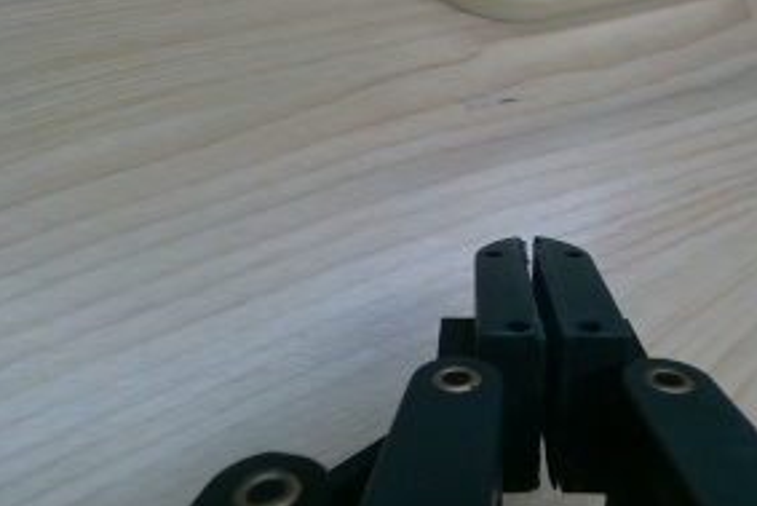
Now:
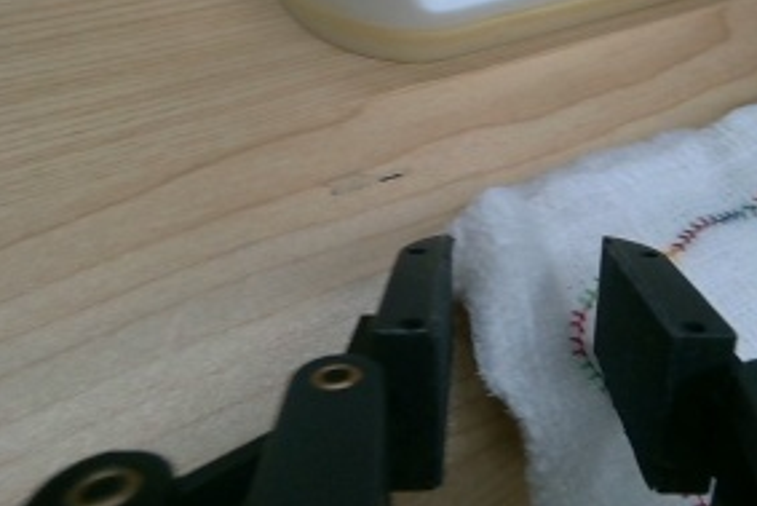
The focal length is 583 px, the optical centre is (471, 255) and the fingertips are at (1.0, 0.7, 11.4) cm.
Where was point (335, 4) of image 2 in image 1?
out of view
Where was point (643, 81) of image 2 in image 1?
[685, 46]
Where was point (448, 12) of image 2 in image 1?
out of view
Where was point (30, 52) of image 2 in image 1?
out of view
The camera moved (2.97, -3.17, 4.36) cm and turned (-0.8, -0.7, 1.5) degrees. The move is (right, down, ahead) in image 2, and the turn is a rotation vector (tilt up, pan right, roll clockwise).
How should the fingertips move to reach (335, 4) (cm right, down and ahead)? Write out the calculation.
Match in image 1: out of view, so can't triangulate
Estimated depth ≈ 14.0 cm
Right of the camera = (x - centre x) * depth / focal length = (335 - 471) * 14.0 / 583 = -3.3 cm
Down from the camera = (y - centre y) * depth / focal length = (4 - 255) * 14.0 / 583 = -6.0 cm
From the fingertips = (right, down, depth) - fingertips = (-3.3, -6.0, 14.0) - (1.0, 0.7, 11.4) = (-4.3, -6.7, 2.6) cm
Between the fingers? no
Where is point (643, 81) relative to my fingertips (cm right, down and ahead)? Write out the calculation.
Match in image 1: (685, 46)
Lens distortion: small
Without the rotation = (685, 46) rotated by (0.8, 0.7, -1.5) degrees = (689, 30)
Disparity in y = 30 - 81 = -51 px
Pixels from centre = 30 - 255 = -225 px
Depth = (focal length * move down - pixels from centre * move ahead) / disparity = (583 * (-3.17) - (-225) * 4.36) / (-51) = (-1848.11 - (-981)) / (-51) = -867.11 / (-51) = 17.0 cm
Right of the camera = (x - centre x) * depth / focal length = (643 - 471) * 17.0 / 583 = 5.0 cm
Down from the camera = (y - centre y) * depth / focal length = (81 - 255) * 17.0 / 583 = -5.1 cm
From the fingertips = (right, down, depth) - fingertips = (5.0, -5.1, 17.0) - (1.0, 0.7, 11.4) = (4.0, -5.8, 5.6) cm
Between the fingers? no
